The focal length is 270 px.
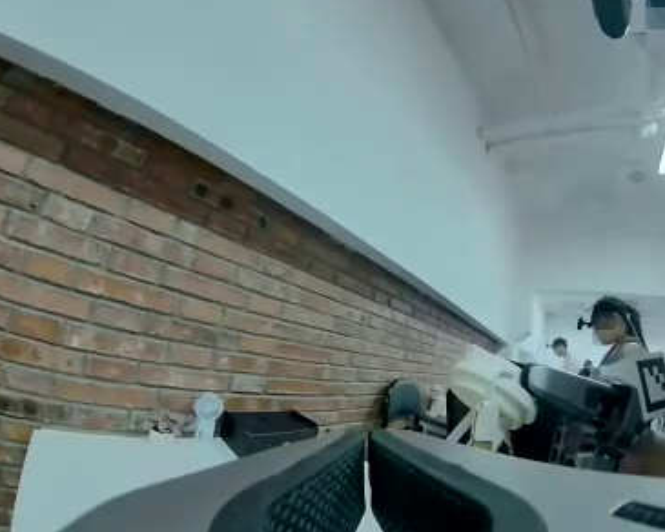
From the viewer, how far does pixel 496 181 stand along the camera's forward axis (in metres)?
2.156

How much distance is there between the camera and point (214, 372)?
671 millimetres

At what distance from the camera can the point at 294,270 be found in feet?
2.850

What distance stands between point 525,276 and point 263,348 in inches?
128.70

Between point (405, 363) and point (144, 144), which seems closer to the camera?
point (144, 144)

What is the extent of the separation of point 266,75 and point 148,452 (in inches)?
36.61

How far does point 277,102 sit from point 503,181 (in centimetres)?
254.0

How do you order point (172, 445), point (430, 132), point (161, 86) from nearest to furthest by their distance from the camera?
1. point (161, 86)
2. point (172, 445)
3. point (430, 132)

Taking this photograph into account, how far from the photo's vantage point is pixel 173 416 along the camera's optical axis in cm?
54.7

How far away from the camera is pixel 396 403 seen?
1169 millimetres

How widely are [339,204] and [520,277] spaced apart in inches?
120.83

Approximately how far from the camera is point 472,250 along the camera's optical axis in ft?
5.409

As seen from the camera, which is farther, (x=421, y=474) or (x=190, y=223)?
(x=190, y=223)

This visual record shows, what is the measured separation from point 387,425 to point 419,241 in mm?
822

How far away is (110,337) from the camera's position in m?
0.510

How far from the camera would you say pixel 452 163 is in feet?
4.740

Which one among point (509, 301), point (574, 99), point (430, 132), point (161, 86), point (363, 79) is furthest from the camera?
point (509, 301)

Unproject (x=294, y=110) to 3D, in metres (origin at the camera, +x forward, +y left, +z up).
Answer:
(0.701, 0.107, 0.419)

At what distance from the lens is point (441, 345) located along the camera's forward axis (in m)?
1.636

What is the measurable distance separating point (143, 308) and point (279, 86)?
639mm

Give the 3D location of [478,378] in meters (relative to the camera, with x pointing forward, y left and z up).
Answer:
(0.180, -0.110, -0.084)

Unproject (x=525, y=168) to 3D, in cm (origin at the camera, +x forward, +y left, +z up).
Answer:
(240.0, -195.6, 106.3)

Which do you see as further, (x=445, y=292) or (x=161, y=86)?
(x=445, y=292)
